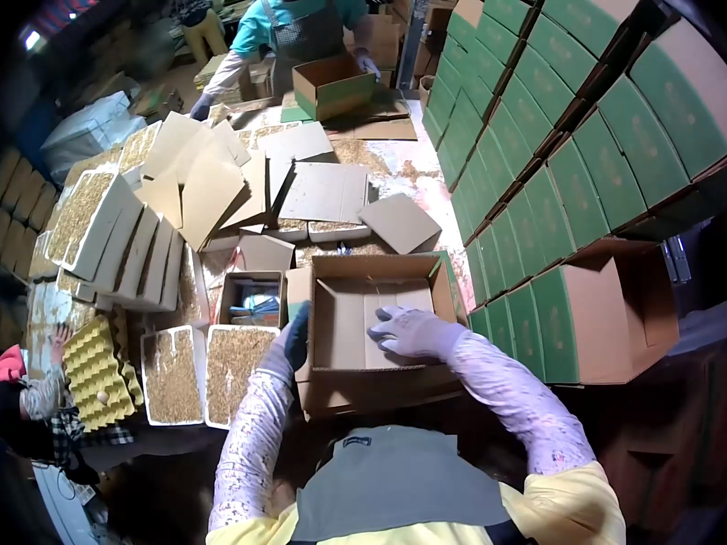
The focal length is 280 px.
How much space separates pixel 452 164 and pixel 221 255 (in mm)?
837

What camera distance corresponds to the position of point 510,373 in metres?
0.335

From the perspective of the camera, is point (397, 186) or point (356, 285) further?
point (397, 186)

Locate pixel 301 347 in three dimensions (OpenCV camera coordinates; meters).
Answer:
(-0.112, 0.135, 0.483)

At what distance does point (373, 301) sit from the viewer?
577mm

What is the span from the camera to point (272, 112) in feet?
3.413

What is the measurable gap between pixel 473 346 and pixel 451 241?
0.576 metres

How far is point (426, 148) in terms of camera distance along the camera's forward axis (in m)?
1.037

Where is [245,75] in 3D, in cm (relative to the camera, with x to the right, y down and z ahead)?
(-88.7, -145.5, 154.8)

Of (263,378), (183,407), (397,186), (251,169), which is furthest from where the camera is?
(397,186)

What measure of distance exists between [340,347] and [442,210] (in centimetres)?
62.5

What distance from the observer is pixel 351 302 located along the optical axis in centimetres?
56.3

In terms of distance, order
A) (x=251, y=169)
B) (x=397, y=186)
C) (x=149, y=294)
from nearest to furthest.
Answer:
(x=149, y=294), (x=251, y=169), (x=397, y=186)

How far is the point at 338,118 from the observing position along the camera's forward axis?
0.944 metres

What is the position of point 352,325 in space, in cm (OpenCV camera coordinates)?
(-2.3, 10.3, 54.2)

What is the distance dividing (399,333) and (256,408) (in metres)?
0.265

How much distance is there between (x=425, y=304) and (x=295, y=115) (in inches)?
35.91

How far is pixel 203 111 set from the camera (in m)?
0.807

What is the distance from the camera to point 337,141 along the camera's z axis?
99.7 cm

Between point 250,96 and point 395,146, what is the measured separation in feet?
4.829

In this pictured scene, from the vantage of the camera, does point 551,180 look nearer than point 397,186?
Yes

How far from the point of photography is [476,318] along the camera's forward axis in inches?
26.16
